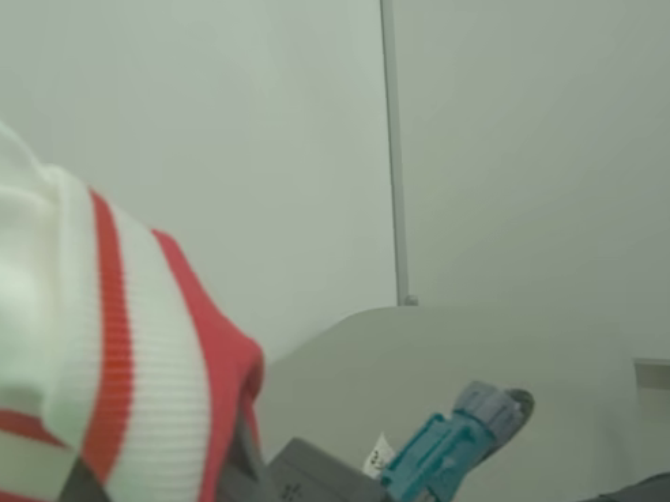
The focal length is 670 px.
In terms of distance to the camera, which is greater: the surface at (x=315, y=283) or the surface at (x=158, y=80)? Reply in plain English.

The surface at (x=315, y=283), by depth.

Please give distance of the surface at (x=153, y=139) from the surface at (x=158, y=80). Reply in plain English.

Approximately 3.3in.

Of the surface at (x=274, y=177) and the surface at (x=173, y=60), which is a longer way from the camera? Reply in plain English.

That would be the surface at (x=274, y=177).

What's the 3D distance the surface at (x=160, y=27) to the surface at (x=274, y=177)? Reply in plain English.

It's about 14.8in.

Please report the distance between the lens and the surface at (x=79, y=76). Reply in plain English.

Close to 31.0in.

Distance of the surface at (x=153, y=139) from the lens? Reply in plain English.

It's roughly 36.0in from the lens.

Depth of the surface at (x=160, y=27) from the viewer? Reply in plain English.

That's 36.5in.

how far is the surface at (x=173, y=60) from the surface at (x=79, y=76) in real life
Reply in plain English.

7.9in or so.

